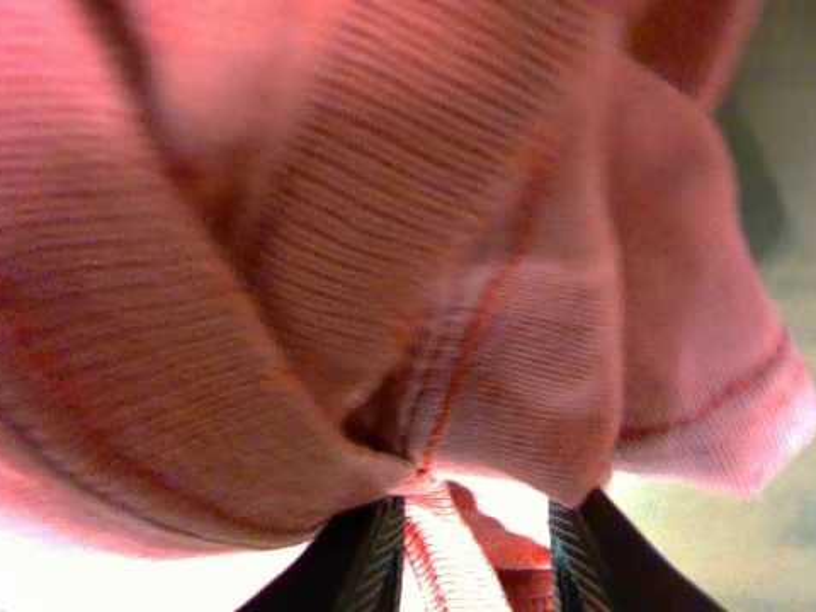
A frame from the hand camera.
Operator: Please report the left/right offset of the cloth at <344, 266> from the gripper.
Robot: That's 2 cm left.
